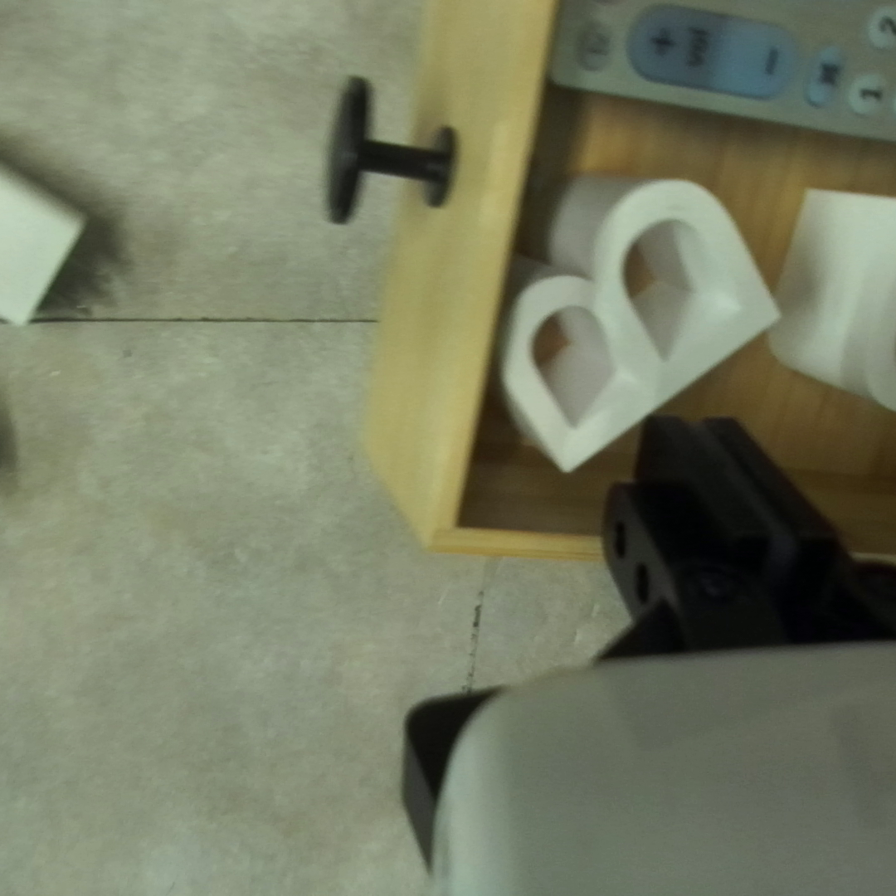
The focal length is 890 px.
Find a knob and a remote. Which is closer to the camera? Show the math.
Knob: at (387, 150), depth ≈ 18.9 cm
Remote: at (819, 74), depth ≈ 20.9 cm
Compare the depths: 18.9 < 20.9
Closer: knob
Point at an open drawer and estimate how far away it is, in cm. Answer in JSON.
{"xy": [426, 375], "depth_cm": 19.8}
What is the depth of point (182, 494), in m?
0.33
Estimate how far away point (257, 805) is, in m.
0.39
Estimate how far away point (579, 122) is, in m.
0.23
